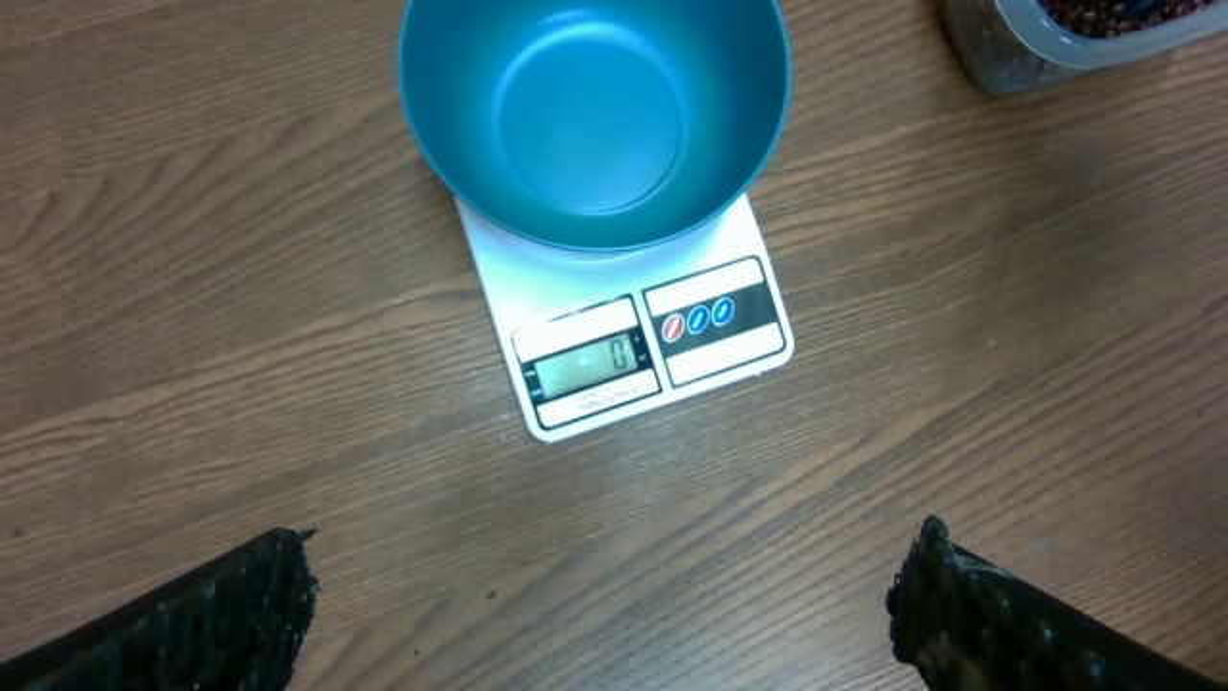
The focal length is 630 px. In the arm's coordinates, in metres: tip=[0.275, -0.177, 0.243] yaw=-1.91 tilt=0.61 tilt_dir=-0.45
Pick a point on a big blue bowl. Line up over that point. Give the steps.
Big blue bowl: at (599, 106)
Spot straight below the gripper: (579, 475)
Error right in the image ≈ 0.006 m
Error up in the image ≈ 0.193 m
Image right, in the arm's axes = (cos(yaw), sin(yaw)) = (cos(-1.91), sin(-1.91)) = (-0.333, -0.943)
Image up, in the arm's axes = (-sin(yaw), cos(yaw)) = (0.943, -0.333)
Move = error right * image right + error up * image up = 0.006 * (-0.333, -0.943) + 0.193 * (0.943, -0.333) = (0.180, -0.070) m
Goal = tip + move = (0.275, -0.177) + (0.180, -0.070) = (0.455, -0.247) m
Length of the move = sqrt(0.180^2 + (-0.070)^2) = 0.193 m
Lined up before moving (within 0.02 m)? 0.193 >= 0.02, so no
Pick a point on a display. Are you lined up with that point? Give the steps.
Display: at (599, 361)
Spot straight below the gripper: (579, 475)
Error right in the image ≈ 0.009 m
Error up in the image ≈ 0.061 m
Image right, in the arm's axes = (cos(yaw), sin(yaw)) = (cos(-1.91), sin(-1.91)) = (-0.333, -0.943)
Image up, in the arm's axes = (-sin(yaw), cos(yaw)) = (0.943, -0.333)
Move = error right * image right + error up * image up = 0.009 * (-0.333, -0.943) + 0.061 * (0.943, -0.333) = (0.055, -0.029) m
Goal = tip + move = (0.275, -0.177) + (0.055, -0.029) = (0.330, -0.206) m
Length of the move = sqrt(0.055^2 + (-0.029)^2) = 0.062 m
Lined up (within 0.02 m)? 0.062 >= 0.02, so no
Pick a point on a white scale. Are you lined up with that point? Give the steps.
White scale: at (641, 327)
Spot straight below the gripper: (579, 475)
Error right in the image ≈ 0.032 m
Error up in the image ≈ 0.079 m
Image right, in the arm's axes = (cos(yaw), sin(yaw)) = (cos(-1.91), sin(-1.91)) = (-0.333, -0.943)
Image up, in the arm's axes = (-sin(yaw), cos(yaw)) = (0.943, -0.333)
Move = error right * image right + error up * image up = 0.032 * (-0.333, -0.943) + 0.079 * (0.943, -0.333) = (0.064, -0.056) m
Goal = tip + move = (0.275, -0.177) + (0.064, -0.056) = (0.339, -0.233) m
Length of the move = sqrt(0.064^2 + (-0.056)^2) = 0.085 m
Lined up (within 0.02 m)? 0.085 >= 0.02, so no
